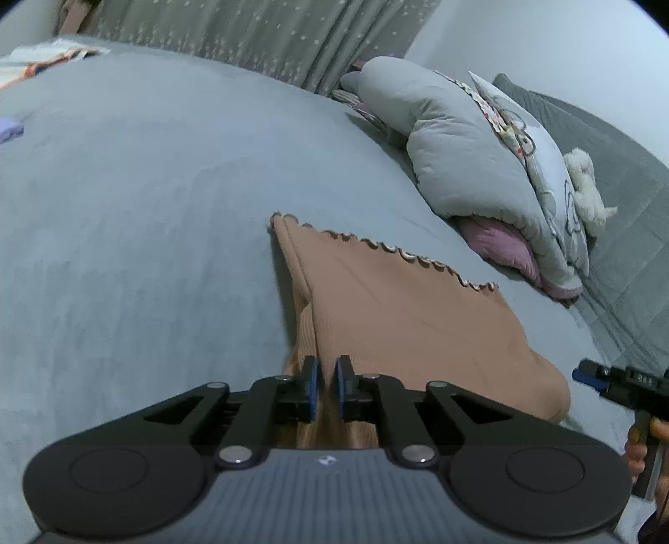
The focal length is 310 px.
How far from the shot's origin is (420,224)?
0.54 m

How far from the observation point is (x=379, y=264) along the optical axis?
1.079 ft

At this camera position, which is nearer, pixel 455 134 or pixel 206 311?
pixel 206 311

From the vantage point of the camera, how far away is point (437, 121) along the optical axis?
0.64 meters

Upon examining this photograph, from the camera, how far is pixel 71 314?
0.15m

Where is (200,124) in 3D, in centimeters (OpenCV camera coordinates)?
(-21.0, -26.7, 42.8)

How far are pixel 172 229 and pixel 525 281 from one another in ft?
2.38

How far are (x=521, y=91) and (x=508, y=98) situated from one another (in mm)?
646

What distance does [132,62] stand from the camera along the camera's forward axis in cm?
59.3

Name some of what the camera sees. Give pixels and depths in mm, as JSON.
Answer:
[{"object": "grey bed", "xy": [138, 234], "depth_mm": 222}, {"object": "rolled grey quilt", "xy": [464, 146], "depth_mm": 593}, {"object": "grey curtain", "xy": [267, 33], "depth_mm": 1560}]

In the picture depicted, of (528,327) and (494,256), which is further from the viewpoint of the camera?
(494,256)

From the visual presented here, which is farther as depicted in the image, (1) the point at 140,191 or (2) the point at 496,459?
(1) the point at 140,191

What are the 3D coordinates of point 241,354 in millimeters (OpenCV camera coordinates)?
(-58, 44, 198)

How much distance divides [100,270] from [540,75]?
189.4 cm

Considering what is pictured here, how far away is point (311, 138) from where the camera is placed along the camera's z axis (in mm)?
618

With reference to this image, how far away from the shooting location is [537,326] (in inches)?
19.43

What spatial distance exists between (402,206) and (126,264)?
1.567 ft

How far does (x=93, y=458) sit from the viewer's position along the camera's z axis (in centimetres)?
4.6
